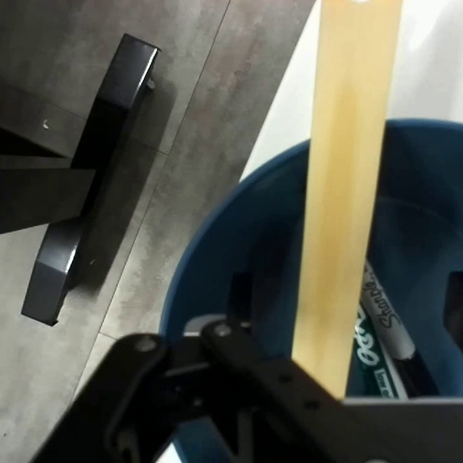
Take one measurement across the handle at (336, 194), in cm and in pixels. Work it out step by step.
Real span ~ 2.2 cm
Edges: (306, 191), (374, 200)
Span in pixels = sqrt((374 - 306)**2 + (200 - 191)**2) = 69 px
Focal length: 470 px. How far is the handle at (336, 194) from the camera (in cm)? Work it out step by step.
Depth = focal length * real span / span in pixels = 470 * 2.2 / 69 = 15.0 cm
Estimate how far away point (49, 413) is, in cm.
114.9
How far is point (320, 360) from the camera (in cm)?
16.0
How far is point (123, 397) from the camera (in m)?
0.095
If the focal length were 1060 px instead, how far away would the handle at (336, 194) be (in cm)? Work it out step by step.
Depth = focal length * real span / span in pixels = 1060 * 2.2 / 69 = 33.8 cm
